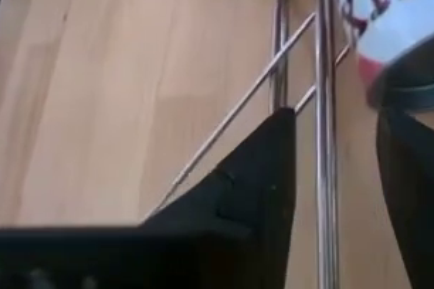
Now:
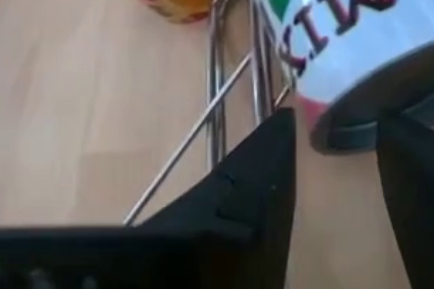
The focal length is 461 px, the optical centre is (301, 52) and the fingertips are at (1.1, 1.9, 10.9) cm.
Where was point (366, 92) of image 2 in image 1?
[424, 54]
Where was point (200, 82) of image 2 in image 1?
[266, 36]
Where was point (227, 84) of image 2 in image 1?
[291, 39]
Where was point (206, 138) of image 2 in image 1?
[269, 88]
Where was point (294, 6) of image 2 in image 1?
out of view
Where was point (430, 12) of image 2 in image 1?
out of view
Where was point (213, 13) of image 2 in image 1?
out of view
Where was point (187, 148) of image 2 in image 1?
[250, 99]
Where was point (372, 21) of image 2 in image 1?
out of view
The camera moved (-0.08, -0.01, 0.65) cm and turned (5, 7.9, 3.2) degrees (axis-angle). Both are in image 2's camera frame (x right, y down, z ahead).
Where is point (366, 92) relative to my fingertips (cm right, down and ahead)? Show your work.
In image 1: (424, 54)
Lens distortion: small
With the camera's turn undone = (424, 54) rotated by (-5, -7.9, -3.2) degrees = (359, 89)
Disparity in x = 359 - 366 = -7 px, too small to triangulate
Depth by eye ≈ 13.5 cm
Right of the camera = (x - centre x) · depth / focal length = (366 - 301) · 13.5 / 461 = 1.9 cm
Down from the camera = (y - centre y) · depth / focal length = (92 - 52) · 13.5 / 461 = 1.2 cm
Offset = (right, down, depth) - fingertips = (1.9, 1.2, 13.5) - (1.1, 1.9, 10.9) = (0.8, -0.7, 2.6) cm
Would the fingertips close on that exact spot? no
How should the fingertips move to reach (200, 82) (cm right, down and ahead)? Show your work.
In image 1: (266, 36)
Lens distortion: small
With the camera's turn undone = (266, 36) rotated by (-5, -7.9, -3.2) degrees = (201, 80)
Disparity in y = 80 - 82 = -2 px, too small to triangulate
Depth by eye ≈ 20.6 cm
Right of the camera = (x - centre x) · depth / focal length = (200 - 301) · 20.6 / 461 = -4.5 cm
Down from the camera = (y - centre y) · depth / focal length = (82 - 52) · 20.6 / 461 = 1.3 cm
Offset = (right, down, depth) - fingertips = (-4.5, 1.3, 20.6) - (1.1, 1.9, 10.9) = (-5.6, -0.6, 9.7) cm
Would the fingertips close on that exact spot? no
